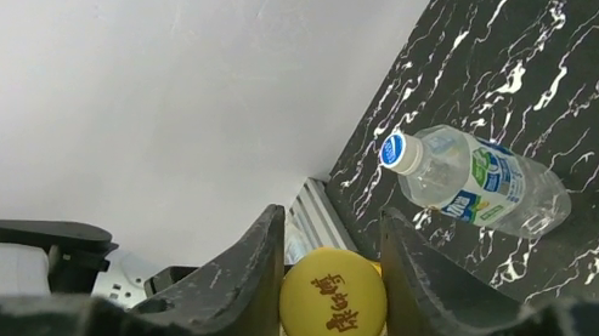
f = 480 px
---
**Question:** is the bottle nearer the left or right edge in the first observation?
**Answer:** Right.

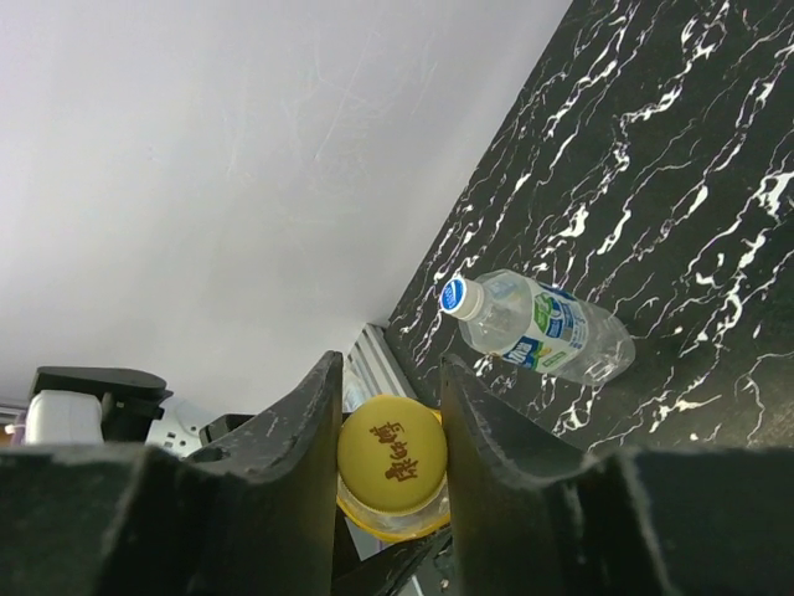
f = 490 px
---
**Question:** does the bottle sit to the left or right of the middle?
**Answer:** Right.

